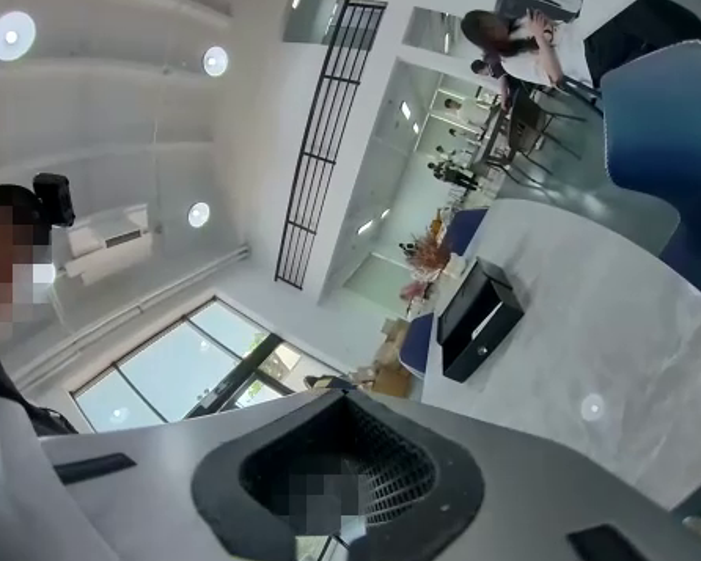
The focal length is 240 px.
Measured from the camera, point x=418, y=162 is 5.06 meters away.
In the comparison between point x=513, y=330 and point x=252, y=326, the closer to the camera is point x=513, y=330.
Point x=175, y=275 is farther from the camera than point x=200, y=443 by 4.09 meters.
